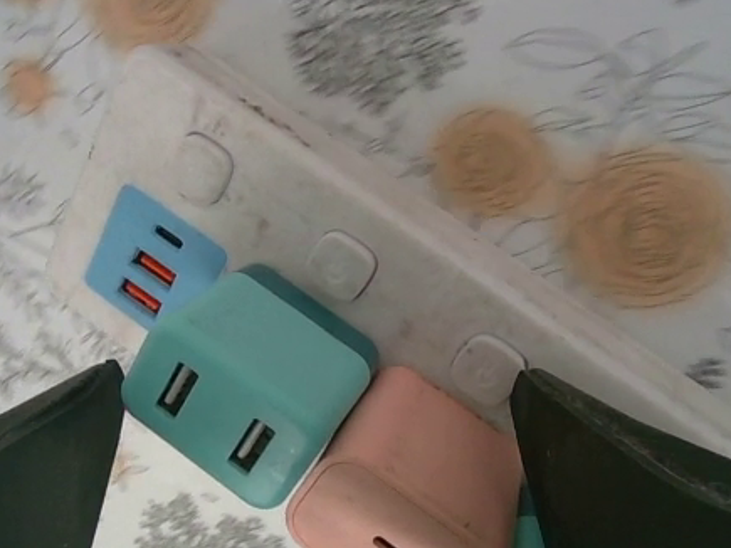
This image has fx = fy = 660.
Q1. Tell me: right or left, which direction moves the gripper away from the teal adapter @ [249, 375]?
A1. Right.

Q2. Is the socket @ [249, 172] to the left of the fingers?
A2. Yep.

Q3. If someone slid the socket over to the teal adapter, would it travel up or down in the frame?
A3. Down.

